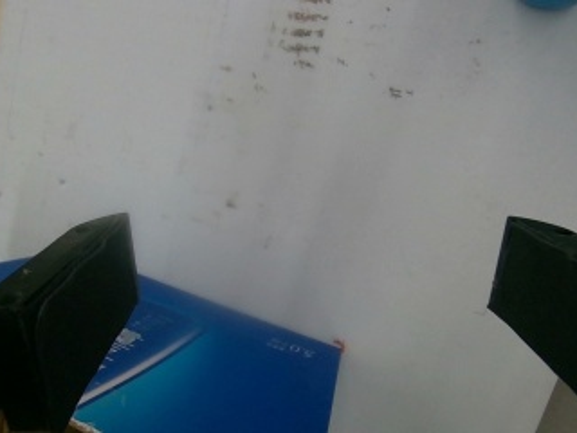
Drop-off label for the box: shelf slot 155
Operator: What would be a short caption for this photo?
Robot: Gripper over a smudged surface
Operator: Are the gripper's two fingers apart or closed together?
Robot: Apart
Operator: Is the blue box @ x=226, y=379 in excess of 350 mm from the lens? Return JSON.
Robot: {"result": false}
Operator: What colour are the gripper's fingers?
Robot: Black
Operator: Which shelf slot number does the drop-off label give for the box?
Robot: The label gives shelf slot 155.
